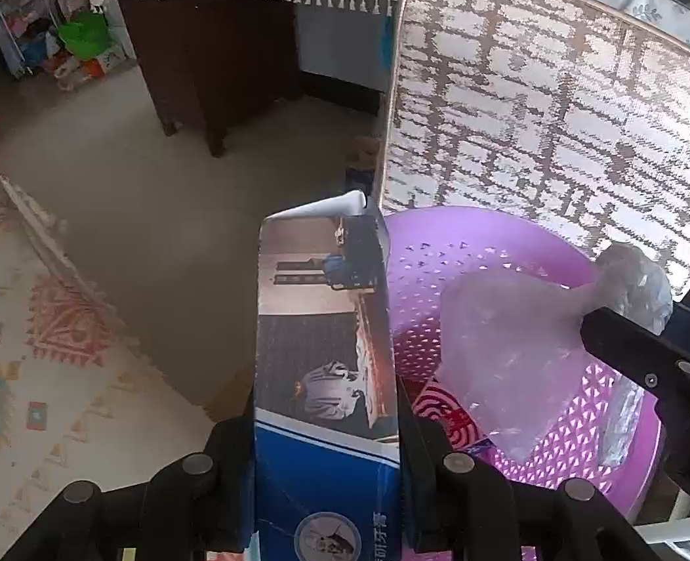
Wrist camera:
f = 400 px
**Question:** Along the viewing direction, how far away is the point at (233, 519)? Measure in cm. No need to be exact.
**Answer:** That's 7 cm.

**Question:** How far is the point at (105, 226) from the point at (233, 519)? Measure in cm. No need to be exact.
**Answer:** roughly 154 cm

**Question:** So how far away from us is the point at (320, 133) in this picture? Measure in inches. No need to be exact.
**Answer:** 60 in or so.

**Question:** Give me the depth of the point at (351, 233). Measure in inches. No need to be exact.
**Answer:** It's 4 in away.

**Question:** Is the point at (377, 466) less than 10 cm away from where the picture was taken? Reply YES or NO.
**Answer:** YES

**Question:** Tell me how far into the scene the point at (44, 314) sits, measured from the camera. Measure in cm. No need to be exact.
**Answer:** The camera is 22 cm from the point at (44, 314).

